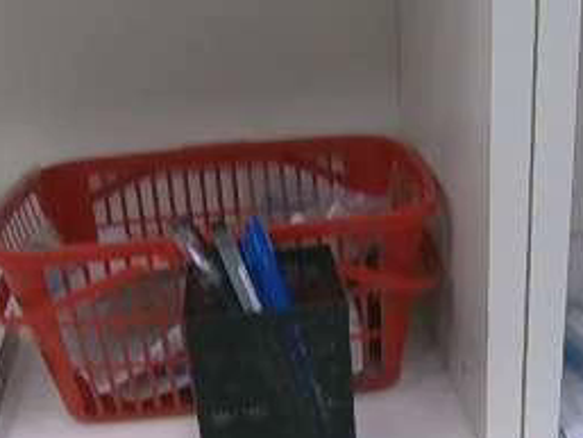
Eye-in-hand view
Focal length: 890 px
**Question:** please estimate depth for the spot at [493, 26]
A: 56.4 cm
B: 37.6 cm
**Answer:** B

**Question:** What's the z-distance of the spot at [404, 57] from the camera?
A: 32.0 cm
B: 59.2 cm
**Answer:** B

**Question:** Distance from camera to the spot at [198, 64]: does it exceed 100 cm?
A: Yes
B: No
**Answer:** B

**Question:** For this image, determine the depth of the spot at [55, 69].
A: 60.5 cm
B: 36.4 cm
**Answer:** A

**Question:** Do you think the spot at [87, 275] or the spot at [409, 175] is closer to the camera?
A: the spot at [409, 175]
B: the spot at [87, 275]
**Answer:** B

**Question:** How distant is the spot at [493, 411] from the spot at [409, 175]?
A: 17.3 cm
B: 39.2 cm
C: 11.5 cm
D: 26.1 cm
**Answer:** A

